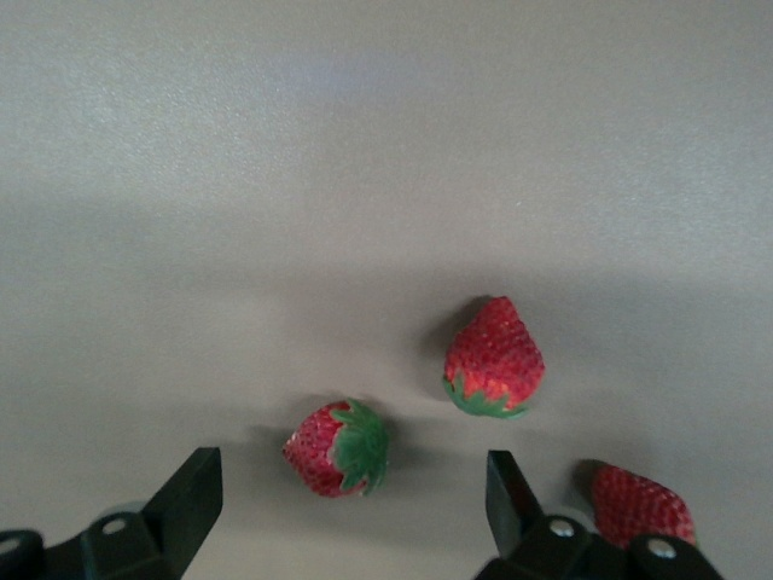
> Test item: indicate whether the strawberries at (493, 359) is located left or right of the gripper. Tell me briefly.
I'm going with right.
> Which direction, up or down in its own view, must the hand go to point right at the strawberries at (493, 359)? Tell me briefly.
Move up in the image.
